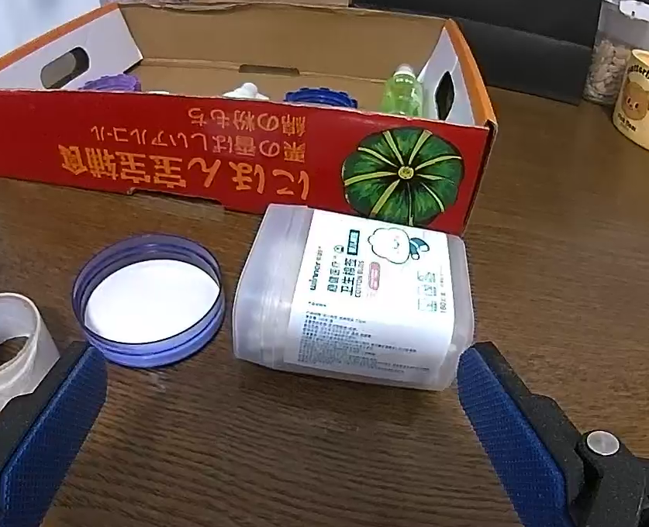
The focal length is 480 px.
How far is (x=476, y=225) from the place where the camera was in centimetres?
26.5

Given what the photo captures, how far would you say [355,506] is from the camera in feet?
0.48

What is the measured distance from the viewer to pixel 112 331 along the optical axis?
7.35 inches

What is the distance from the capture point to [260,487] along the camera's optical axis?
15.0 centimetres

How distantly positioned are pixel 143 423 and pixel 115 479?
2.5 centimetres

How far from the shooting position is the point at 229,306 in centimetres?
20.9

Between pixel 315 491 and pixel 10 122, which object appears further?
pixel 10 122

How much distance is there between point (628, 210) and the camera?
289 mm

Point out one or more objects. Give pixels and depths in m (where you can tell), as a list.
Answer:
- round dark wooden bench (562, 244): 0.257 m
- long red cardboard box (213, 159): 0.236 m
- clear rectangular cotton-swab container (357, 298)
- purple-rimmed round lid (149, 302): 0.203 m

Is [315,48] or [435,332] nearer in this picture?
[435,332]

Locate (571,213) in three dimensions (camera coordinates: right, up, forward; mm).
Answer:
(161, 29, 280)

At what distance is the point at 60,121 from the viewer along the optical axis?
231mm

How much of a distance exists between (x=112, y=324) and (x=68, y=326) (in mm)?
24

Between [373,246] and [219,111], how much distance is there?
100 millimetres

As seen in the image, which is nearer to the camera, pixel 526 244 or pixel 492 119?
pixel 492 119

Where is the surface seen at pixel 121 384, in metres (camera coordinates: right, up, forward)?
(-0.079, -0.050, 0.174)

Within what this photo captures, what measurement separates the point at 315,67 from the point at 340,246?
29.3cm

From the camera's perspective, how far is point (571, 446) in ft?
0.24
